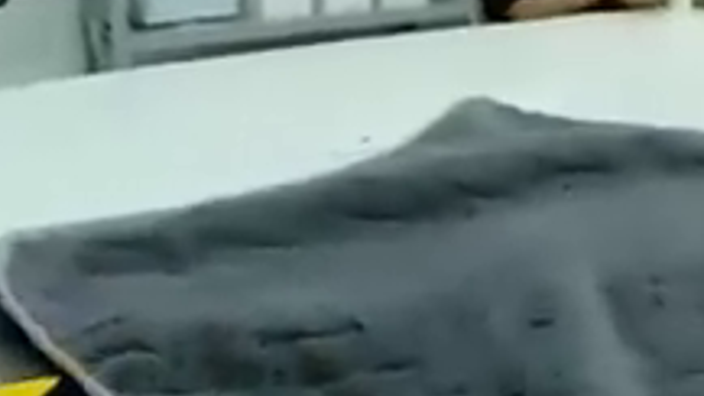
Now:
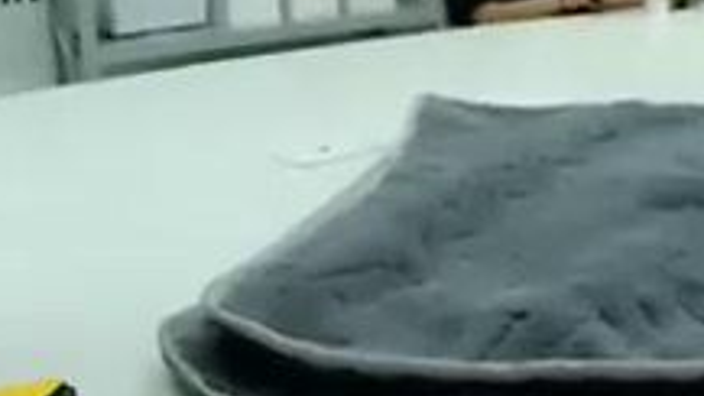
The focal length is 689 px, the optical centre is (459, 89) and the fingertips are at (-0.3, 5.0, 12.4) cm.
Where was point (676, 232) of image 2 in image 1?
[696, 238]
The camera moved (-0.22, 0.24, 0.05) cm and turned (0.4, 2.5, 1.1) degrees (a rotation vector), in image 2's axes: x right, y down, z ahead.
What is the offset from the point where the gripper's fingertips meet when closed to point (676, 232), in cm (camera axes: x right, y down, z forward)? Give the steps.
Match in image 1: (696, 238)
Lens distortion: too large to triangulate
Depth by eye ~ 25.5 cm
Right of the camera ~ 8.5 cm
Down from the camera ~ 5.6 cm
From the fingertips = (right, down, depth) - fingertips = (8.5, 5.6, 25.5) - (-0.3, 5.0, 12.4) = (8.8, 0.6, 13.1) cm
Would the fingertips close on that exact spot? no
